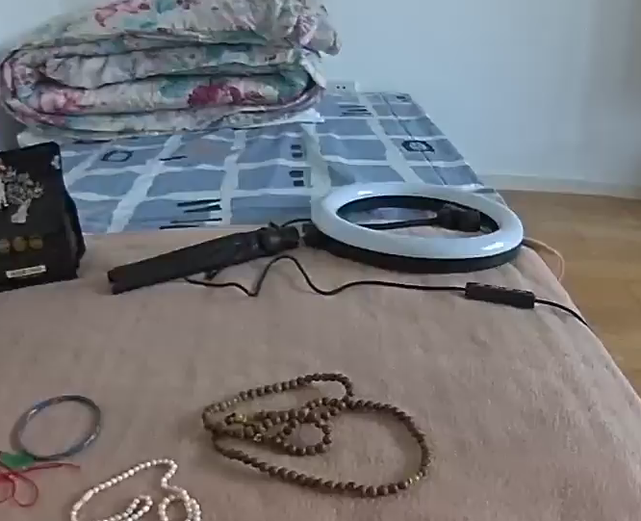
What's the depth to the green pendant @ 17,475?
It's 34.3 cm away.
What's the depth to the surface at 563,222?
It's 158.1 cm away.
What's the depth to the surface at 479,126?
It's 172.5 cm away.
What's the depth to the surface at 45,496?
It's 32.8 cm away.
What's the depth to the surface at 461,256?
It's 58.7 cm away.
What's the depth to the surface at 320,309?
It's 53.5 cm away.
